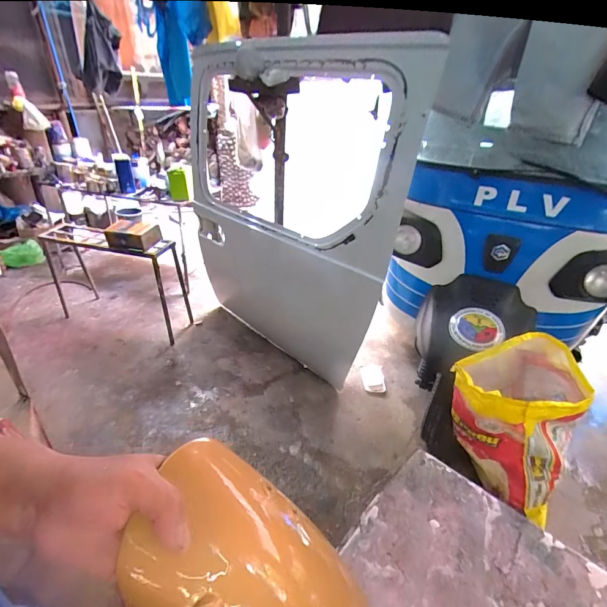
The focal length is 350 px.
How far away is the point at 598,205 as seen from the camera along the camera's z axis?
1254 mm

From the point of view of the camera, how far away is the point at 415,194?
1503 mm

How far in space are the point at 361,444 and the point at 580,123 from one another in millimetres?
1370

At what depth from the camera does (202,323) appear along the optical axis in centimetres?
218.4

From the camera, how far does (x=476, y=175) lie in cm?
137.6

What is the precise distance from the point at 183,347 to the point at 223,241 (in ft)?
2.175

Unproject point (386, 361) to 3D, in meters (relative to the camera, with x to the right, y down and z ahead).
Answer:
(0.489, 0.341, 2.056)

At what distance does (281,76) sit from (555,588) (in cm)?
205.3

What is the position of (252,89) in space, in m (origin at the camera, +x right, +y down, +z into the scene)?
(-0.214, -0.900, 1.463)

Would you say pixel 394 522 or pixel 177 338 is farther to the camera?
pixel 177 338

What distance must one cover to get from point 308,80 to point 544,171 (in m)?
1.000

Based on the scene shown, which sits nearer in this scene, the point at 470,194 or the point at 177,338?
the point at 470,194

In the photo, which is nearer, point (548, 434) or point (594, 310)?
point (548, 434)

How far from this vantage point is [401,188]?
3.987 feet

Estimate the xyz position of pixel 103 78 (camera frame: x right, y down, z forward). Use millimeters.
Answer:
(-1172, -1322, 2044)

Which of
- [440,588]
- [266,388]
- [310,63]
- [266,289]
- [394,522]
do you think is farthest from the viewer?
[266,289]

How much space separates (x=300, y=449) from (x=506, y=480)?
0.804m

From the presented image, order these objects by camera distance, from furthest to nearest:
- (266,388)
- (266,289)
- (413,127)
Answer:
(266,289) > (266,388) > (413,127)

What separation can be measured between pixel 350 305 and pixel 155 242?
1.019 metres

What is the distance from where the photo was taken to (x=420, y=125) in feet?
3.801

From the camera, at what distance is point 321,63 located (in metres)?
1.477

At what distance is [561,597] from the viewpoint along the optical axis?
0.556m

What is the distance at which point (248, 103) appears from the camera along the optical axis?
4.968 ft
